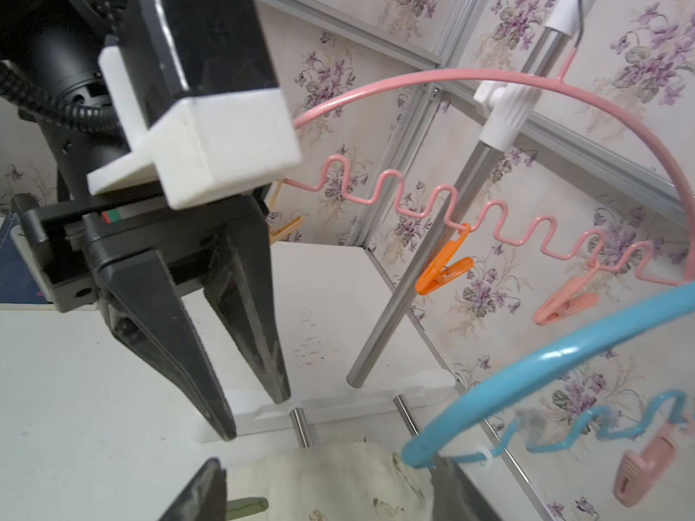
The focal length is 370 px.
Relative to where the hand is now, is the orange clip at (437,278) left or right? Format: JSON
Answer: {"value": "right"}
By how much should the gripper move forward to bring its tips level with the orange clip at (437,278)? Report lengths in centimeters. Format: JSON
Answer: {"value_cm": 25.1}
